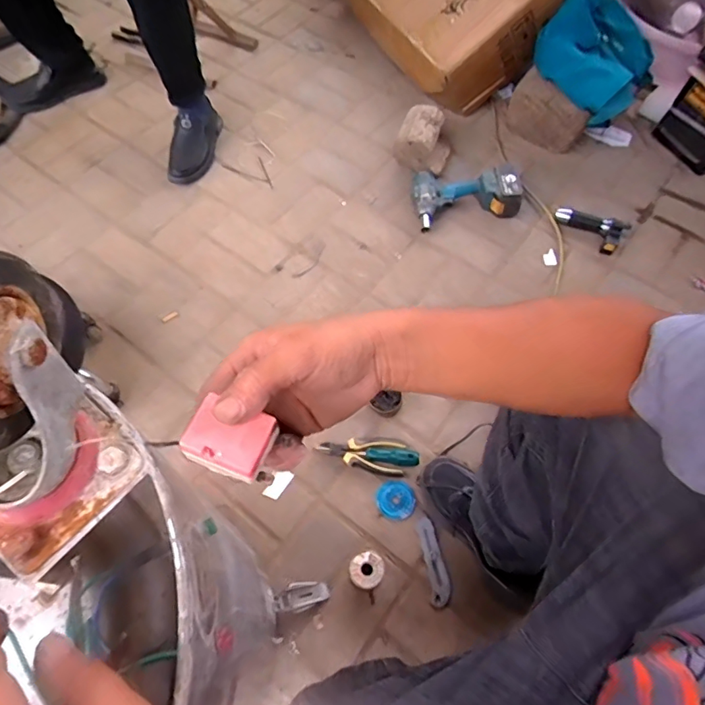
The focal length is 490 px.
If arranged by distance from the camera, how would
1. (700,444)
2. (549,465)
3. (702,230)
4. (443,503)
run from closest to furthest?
1. (700,444)
2. (549,465)
3. (443,503)
4. (702,230)

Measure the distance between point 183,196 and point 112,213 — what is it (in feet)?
0.539

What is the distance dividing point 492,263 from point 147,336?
2.470ft

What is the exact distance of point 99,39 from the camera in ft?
4.699

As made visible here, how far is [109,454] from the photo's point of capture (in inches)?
11.30

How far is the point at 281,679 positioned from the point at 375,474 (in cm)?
34.2

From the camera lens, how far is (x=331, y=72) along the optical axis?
1.361 meters

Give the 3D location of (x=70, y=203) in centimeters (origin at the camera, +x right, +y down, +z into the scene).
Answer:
(-66.5, -35.0, 115.1)

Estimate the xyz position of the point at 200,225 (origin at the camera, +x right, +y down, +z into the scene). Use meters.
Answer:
(-0.351, -0.293, 1.127)

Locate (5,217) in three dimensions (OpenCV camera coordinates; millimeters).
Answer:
(-806, -313, 1135)

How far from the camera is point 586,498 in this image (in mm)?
460

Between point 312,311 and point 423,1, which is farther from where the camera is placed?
point 423,1

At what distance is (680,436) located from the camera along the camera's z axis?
1.017ft

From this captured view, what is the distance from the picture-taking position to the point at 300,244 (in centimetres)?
110.7

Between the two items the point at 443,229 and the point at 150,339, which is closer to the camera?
the point at 150,339

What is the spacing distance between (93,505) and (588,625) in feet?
1.412

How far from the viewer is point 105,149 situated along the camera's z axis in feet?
4.038

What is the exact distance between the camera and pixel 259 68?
136.4 centimetres

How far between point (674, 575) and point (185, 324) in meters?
0.897

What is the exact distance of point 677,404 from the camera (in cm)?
30.3

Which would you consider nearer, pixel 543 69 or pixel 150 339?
pixel 150 339

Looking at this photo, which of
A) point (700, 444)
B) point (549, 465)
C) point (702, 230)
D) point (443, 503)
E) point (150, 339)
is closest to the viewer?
point (700, 444)

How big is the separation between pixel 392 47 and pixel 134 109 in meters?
0.697
